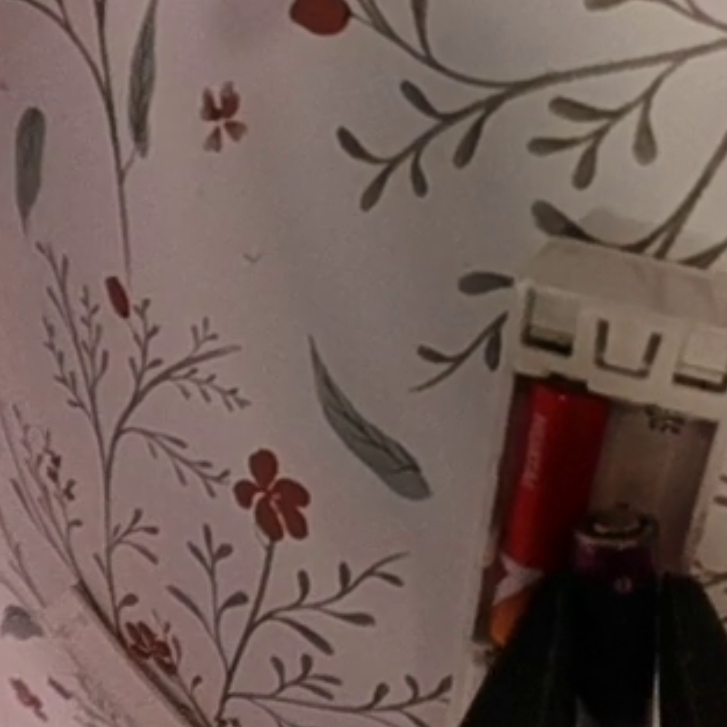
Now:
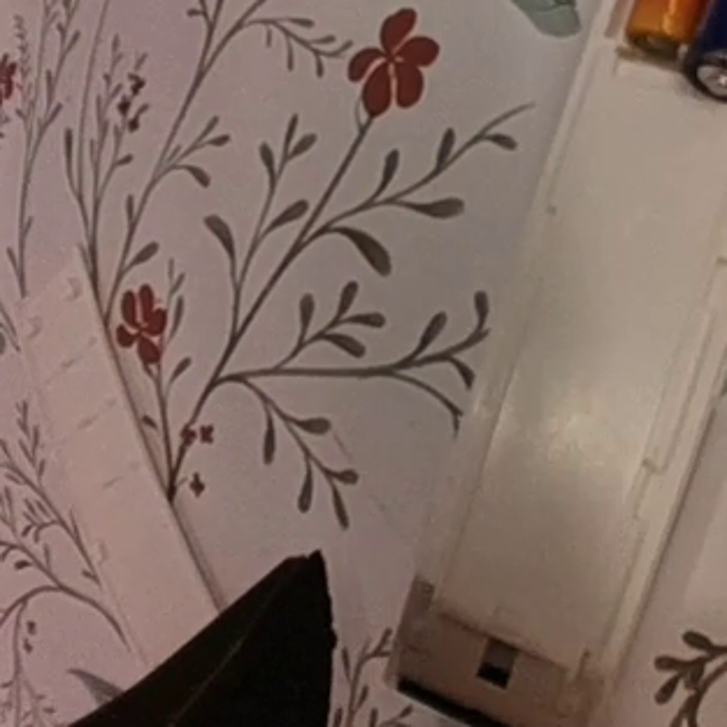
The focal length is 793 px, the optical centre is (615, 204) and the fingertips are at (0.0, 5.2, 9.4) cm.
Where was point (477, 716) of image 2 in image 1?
out of view
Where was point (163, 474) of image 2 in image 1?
out of view
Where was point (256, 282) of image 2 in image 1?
[230, 640]
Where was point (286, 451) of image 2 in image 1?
out of view
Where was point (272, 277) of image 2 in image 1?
[242, 640]
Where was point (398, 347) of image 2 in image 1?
[358, 698]
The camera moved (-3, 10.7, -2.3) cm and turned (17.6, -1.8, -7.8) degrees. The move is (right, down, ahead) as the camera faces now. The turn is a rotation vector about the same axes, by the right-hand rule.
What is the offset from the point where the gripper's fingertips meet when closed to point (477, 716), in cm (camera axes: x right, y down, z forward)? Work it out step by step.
Match in image 1: out of view, so can't triangulate
Estimated depth ≈ 8.8 cm
Right of the camera ≈ -1.8 cm
Down from the camera ≈ 6.7 cm
Offset = (right, down, depth) − fingertips = (-1.8, 6.7, 8.8) − (0.0, 5.2, 9.4) = (-1.8, 1.5, -0.6) cm
Would closing now pinch that exact spot? maybe
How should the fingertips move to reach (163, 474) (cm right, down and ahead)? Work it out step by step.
Match in image 1: out of view, so can't triangulate
Estimated depth ≈ 13.1 cm
Right of the camera ≈ -8.8 cm
Down from the camera ≈ 5.3 cm
Offset = (right, down, depth) − fingertips = (-8.8, 5.3, 13.1) − (0.0, 5.2, 9.4) = (-8.8, 0.1, 3.7) cm
Would closing now pinch that exact spot? no
